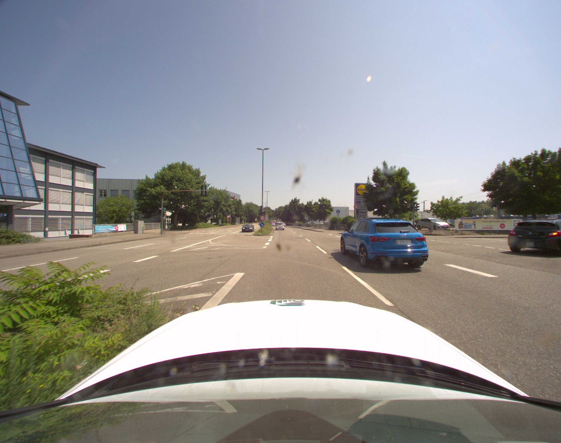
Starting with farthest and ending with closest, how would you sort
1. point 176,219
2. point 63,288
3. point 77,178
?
point 176,219 > point 77,178 > point 63,288

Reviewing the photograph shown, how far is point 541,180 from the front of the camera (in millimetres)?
20227

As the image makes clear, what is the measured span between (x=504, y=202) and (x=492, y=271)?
1011 inches

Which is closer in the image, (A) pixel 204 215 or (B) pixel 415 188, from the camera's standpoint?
(B) pixel 415 188

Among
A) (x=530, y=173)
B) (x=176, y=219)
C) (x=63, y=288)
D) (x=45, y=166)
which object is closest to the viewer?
(x=63, y=288)

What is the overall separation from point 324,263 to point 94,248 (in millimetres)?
14676

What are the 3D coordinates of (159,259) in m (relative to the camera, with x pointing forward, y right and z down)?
(8.74, -5.19, 1.61)

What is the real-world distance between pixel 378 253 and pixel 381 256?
1.29ft

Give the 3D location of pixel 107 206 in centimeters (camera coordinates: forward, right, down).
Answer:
(4803, -4057, -302)

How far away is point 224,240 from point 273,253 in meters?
9.25

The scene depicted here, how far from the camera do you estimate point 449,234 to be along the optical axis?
20.0 metres

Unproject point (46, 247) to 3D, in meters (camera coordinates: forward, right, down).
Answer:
(12.81, -14.49, 1.66)

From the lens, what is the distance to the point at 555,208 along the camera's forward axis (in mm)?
19933

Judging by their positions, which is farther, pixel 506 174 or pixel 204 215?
pixel 204 215

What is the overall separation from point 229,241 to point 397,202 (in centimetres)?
2039

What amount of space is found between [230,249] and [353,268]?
7.33 metres

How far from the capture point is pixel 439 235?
20.3 m

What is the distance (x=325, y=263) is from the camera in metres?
7.30

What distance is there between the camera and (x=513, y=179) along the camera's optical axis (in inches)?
828

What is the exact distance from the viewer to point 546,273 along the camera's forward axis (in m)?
5.64

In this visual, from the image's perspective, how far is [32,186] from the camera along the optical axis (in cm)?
1929

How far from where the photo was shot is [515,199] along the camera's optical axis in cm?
2258

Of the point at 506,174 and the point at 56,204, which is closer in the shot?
the point at 506,174
